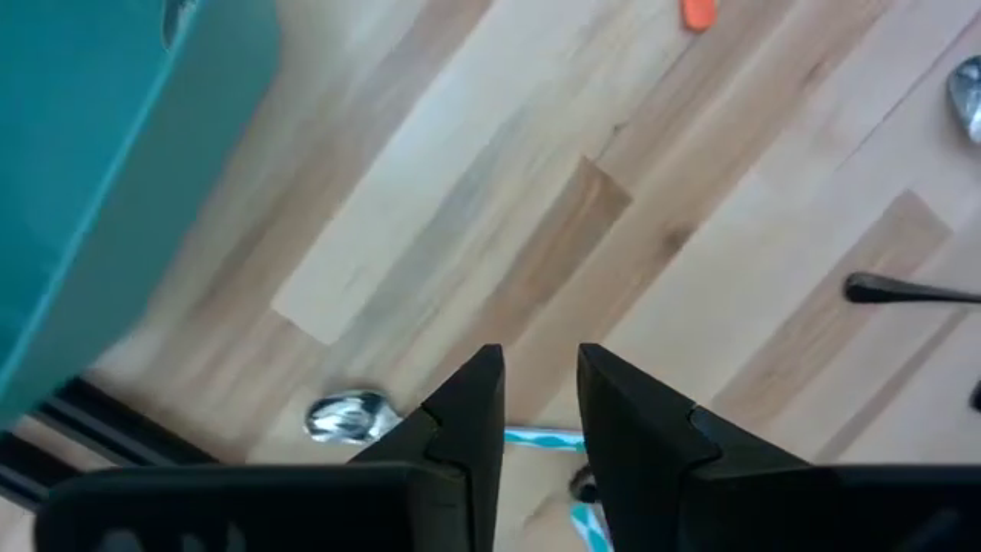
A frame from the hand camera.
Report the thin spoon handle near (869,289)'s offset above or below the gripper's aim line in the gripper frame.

5.6 centimeters down

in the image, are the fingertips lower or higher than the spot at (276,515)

Higher

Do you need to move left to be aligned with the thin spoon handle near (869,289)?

Nope

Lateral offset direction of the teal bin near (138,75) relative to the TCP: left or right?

Left

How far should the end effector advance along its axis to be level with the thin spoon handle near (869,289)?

Roughly 19.8 centimeters

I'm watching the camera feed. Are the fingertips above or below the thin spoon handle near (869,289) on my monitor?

Below

